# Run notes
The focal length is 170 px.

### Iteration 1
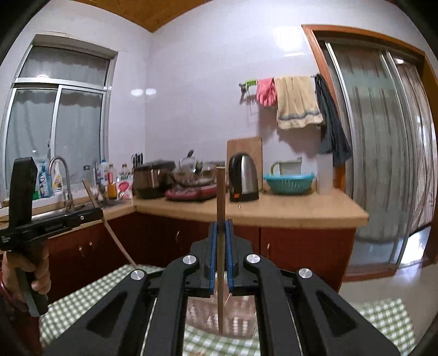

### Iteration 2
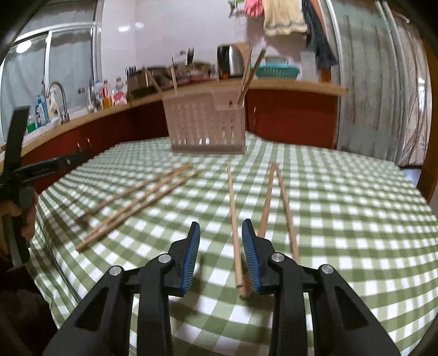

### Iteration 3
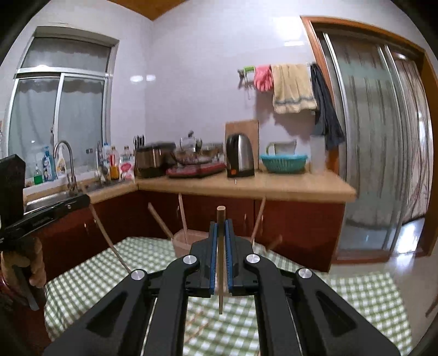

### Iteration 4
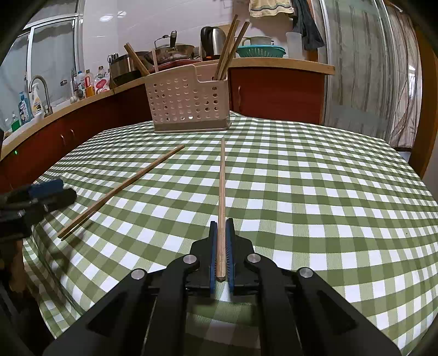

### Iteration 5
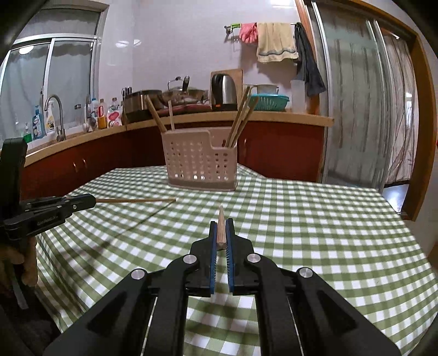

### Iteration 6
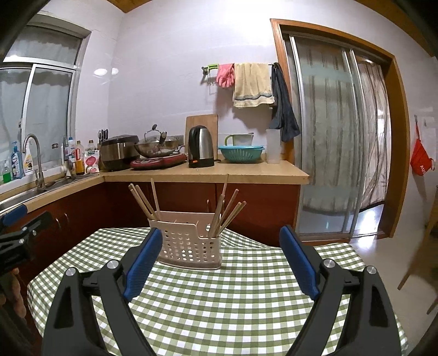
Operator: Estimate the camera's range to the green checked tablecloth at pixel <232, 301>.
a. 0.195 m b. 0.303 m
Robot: b
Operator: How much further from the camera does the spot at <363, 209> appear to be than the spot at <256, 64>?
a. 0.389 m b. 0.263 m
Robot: a
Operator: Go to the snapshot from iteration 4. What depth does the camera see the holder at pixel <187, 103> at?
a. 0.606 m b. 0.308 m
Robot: b
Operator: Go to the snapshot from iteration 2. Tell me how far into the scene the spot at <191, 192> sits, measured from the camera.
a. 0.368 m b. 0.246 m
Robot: b
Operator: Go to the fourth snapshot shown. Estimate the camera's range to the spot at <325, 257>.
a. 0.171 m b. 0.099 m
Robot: b
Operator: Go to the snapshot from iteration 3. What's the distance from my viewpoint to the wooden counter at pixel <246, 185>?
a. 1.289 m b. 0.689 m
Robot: b
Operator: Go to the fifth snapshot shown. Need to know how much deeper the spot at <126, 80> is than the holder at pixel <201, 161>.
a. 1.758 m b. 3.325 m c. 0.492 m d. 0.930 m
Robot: d
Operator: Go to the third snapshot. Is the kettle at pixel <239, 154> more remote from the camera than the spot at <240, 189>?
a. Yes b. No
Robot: a
